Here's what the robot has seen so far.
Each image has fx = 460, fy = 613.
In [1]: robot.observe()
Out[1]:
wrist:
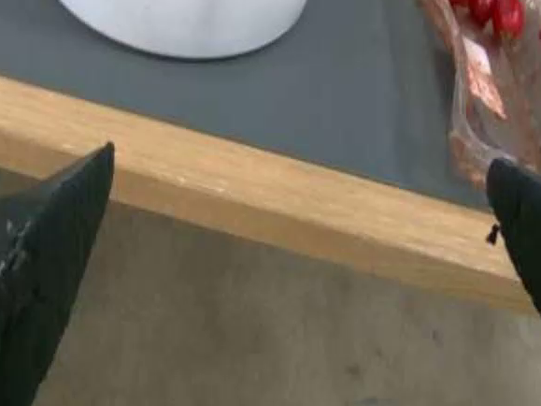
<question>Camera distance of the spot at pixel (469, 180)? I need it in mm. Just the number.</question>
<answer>263</answer>
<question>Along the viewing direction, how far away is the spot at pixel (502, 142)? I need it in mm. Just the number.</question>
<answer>267</answer>
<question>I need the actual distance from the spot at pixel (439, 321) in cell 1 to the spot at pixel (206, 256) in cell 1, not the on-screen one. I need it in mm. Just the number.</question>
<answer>580</answer>
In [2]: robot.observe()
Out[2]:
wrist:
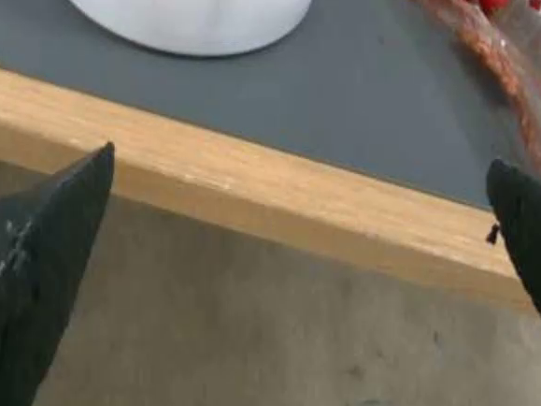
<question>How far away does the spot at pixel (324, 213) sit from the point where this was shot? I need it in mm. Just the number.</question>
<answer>230</answer>
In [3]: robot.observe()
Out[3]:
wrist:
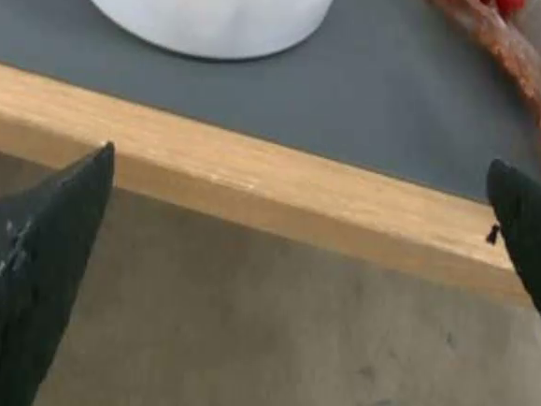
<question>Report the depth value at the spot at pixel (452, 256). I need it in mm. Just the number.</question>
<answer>238</answer>
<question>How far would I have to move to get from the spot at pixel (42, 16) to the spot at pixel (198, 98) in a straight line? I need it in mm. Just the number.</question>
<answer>103</answer>
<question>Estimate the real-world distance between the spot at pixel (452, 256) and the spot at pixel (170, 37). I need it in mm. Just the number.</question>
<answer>179</answer>
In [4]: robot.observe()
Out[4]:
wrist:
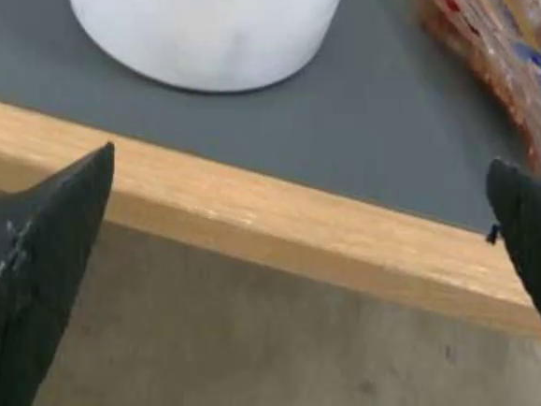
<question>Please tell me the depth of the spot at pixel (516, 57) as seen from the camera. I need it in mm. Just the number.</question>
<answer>300</answer>
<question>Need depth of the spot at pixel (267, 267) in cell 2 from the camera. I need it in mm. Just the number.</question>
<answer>1104</answer>
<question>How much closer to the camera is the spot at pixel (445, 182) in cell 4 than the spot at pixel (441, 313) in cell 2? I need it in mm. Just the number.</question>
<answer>870</answer>
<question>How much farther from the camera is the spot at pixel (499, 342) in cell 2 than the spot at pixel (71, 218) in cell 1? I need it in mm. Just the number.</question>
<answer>1041</answer>
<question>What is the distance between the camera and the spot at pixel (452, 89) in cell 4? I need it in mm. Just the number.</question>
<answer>327</answer>
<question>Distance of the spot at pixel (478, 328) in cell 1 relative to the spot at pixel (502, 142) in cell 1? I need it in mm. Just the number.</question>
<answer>994</answer>
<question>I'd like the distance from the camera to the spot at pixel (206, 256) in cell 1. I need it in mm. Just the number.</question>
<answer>1087</answer>
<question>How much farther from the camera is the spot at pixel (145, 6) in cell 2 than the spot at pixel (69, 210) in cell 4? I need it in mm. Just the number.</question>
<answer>138</answer>
